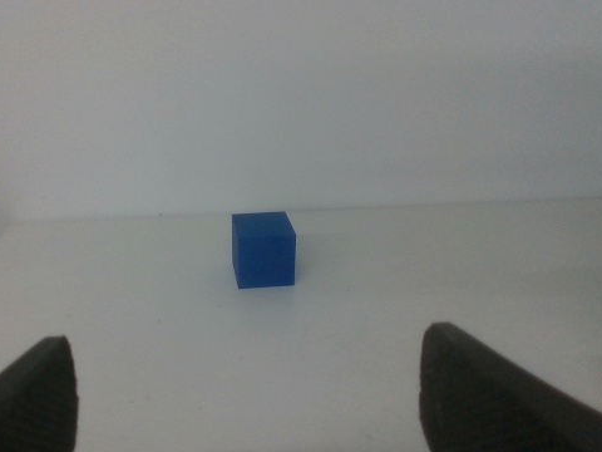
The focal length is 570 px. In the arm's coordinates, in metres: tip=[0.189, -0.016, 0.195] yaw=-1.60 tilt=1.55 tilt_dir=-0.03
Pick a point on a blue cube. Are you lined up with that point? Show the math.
Blue cube: pixel (265, 251)
Going straight down, the gripper lands: below the picture
Offset right in the picture ≈ 0.020 m
Offset up in the picture ≈ 0.344 m
Picture right, in the arm's axes = (cos(yaw), sin(yaw)) = (cos(-1.60), sin(-1.60)) = (-0.029, -1.000)
Picture up, in the arm's axes = (-sin(yaw), cos(yaw)) = (1.000, -0.029)
Move = offset right × picture right + offset up × picture up = 0.020 × (-0.029, -1.000) + 0.344 × (1.000, -0.029) = (0.343, -0.030) m
Goal = tip + move = (0.189, -0.016) + (0.343, -0.030) = (0.532, -0.046) m
Distance to move = √(0.343² + (-0.030)²) = 0.344 m
Lined up (within 0.02 m)? 0.344 ≥ 0.02, so no
